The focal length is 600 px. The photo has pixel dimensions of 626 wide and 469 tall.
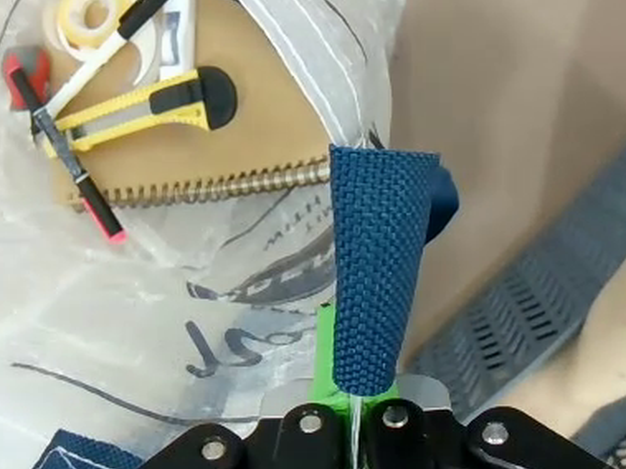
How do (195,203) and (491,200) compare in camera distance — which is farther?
(491,200)

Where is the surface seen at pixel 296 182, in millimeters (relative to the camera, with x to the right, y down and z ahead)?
(-9, -29, 334)

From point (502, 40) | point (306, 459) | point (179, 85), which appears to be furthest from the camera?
point (502, 40)

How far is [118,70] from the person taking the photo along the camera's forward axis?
0.357 metres

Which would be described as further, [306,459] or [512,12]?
[512,12]

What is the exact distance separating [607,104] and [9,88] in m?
0.405

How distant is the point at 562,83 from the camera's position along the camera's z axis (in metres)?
0.378

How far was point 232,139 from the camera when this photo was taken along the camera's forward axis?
1.121ft

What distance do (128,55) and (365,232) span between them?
11.76 inches

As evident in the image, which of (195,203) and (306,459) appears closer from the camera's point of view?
(306,459)

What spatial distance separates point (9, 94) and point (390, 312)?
331 millimetres

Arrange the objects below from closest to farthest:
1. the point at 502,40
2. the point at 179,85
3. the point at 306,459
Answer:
the point at 306,459
the point at 179,85
the point at 502,40

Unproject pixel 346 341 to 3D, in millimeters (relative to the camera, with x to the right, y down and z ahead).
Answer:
(6, 20, 111)

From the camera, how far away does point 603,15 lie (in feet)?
1.181

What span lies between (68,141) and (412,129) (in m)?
0.225

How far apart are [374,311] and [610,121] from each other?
35.3 cm

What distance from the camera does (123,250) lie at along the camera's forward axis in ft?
1.194

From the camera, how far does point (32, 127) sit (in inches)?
13.87

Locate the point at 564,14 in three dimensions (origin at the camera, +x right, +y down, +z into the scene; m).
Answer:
(0.171, -0.147, 0.361)

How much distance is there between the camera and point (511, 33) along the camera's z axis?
368 mm

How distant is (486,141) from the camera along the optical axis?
15.49 inches

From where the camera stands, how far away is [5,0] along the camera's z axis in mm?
317
